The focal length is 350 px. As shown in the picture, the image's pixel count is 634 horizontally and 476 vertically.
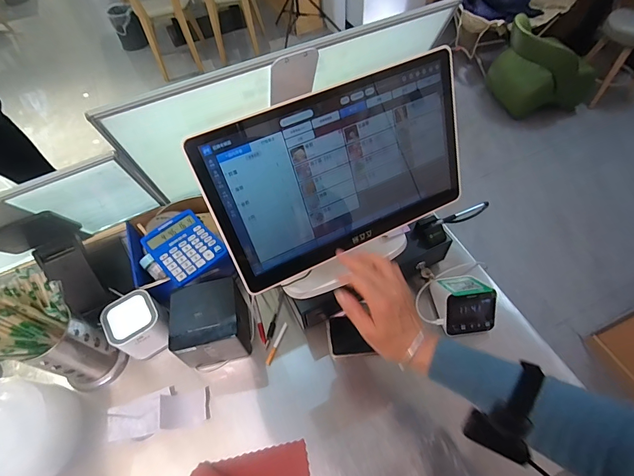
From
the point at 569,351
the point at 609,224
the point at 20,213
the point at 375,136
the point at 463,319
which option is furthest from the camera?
the point at 609,224

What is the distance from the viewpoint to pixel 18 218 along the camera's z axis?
1.818 feet

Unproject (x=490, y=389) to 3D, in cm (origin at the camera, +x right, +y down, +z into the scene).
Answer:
(19.1, 16.7, 38.9)

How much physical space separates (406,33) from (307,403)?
88.7 centimetres

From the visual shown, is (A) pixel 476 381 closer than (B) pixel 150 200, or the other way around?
(A) pixel 476 381

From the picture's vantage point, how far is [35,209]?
0.56 metres

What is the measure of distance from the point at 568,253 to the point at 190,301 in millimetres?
1688

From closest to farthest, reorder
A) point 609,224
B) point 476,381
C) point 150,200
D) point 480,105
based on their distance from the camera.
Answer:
point 476,381 < point 150,200 < point 609,224 < point 480,105

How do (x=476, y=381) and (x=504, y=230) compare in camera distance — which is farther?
(x=504, y=230)

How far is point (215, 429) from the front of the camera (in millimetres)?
621

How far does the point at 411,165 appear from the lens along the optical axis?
0.53 metres

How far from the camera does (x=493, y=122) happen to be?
2018 millimetres

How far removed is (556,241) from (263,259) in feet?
5.47

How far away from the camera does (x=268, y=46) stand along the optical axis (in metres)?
2.61

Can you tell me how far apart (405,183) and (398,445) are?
1.392 ft

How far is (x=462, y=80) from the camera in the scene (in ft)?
7.36

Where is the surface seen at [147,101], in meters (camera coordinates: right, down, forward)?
(-0.238, -0.192, 0.498)

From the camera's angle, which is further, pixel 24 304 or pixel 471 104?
pixel 471 104

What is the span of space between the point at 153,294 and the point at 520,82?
2.03 meters

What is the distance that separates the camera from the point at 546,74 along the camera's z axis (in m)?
1.78

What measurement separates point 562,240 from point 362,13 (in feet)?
6.37

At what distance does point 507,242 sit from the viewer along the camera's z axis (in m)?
1.65

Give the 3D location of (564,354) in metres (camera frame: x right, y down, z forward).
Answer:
(1.018, 0.479, 1.452)
